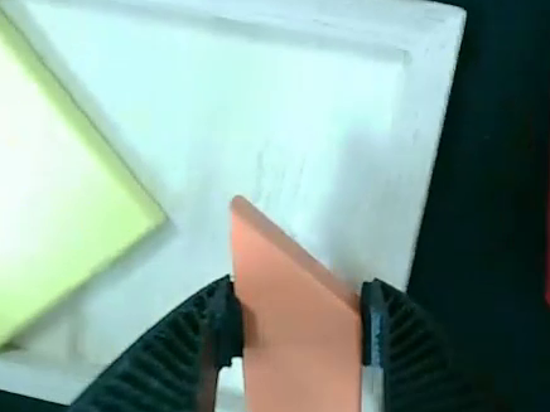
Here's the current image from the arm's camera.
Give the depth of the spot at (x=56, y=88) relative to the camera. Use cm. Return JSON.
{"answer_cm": 14.4}
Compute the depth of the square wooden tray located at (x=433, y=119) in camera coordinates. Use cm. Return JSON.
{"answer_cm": 13.0}
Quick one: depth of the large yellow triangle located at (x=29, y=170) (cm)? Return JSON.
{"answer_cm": 15.0}
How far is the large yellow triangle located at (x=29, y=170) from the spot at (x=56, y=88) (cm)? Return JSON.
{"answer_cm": 2.2}
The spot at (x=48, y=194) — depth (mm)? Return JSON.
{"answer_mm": 151}
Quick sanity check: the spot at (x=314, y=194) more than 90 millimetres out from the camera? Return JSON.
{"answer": true}
